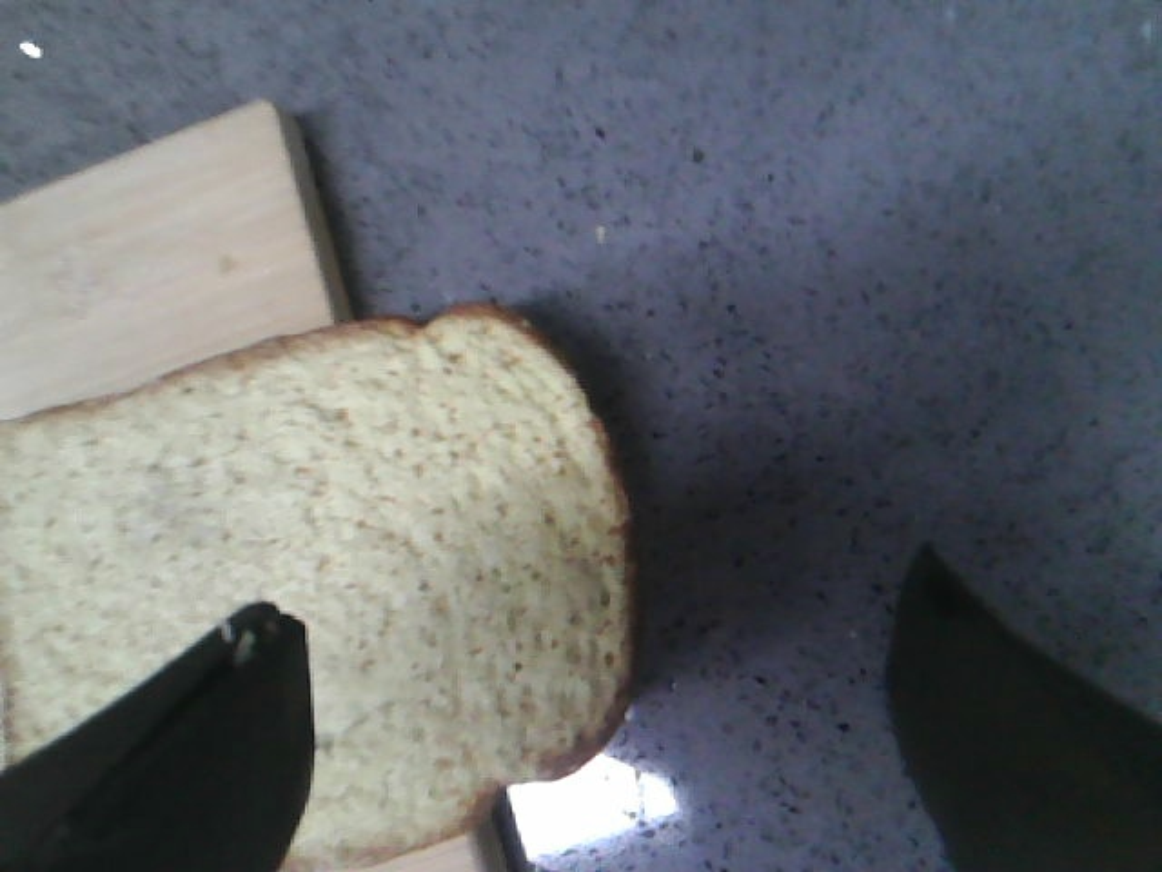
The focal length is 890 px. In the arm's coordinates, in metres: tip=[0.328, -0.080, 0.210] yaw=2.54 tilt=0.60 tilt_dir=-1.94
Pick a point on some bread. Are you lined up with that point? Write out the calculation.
Bread: pixel (311, 582)
Where the gripper would land if lowered vertically: (662, 638)
Error right in the picture ≈ -0.072 m
Error up in the picture ≈ 0.013 m
Picture right, in the arm's axes = (cos(yaw), sin(yaw)) = (cos(2.54), sin(2.54)) = (-0.824, 0.566)
Picture up, in the arm's axes = (-sin(yaw), cos(yaw)) = (-0.566, -0.824)
Move = error right × picture right + error up × picture up = -0.072 × (-0.824, 0.566) + 0.013 × (-0.566, -0.824) = (0.052, -0.051) m
Goal = tip + move = (0.328, -0.080) + (0.052, -0.051) = (0.380, -0.131) m
Length of the move = √(0.052² + (-0.051)²) = 0.073 m
Lined up (within 0.02 m)? 0.073 ≥ 0.02, so no
